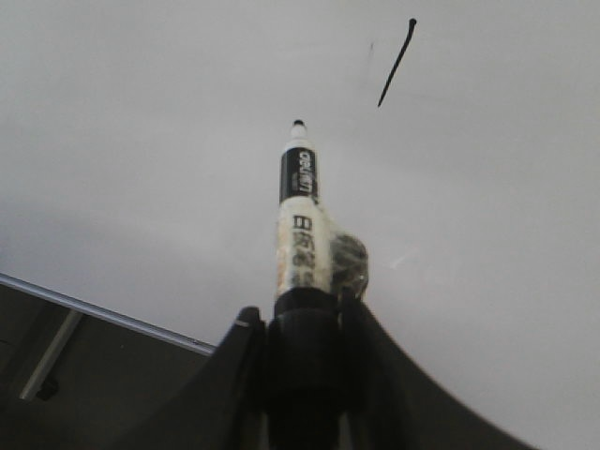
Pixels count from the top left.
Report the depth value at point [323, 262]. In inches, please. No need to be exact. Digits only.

5

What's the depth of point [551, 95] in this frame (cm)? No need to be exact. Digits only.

28

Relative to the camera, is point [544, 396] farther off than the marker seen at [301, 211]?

yes

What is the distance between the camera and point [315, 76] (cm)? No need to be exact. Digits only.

32

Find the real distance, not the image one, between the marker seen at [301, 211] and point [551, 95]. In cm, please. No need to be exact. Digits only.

21

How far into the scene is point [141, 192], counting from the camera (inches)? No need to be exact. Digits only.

17

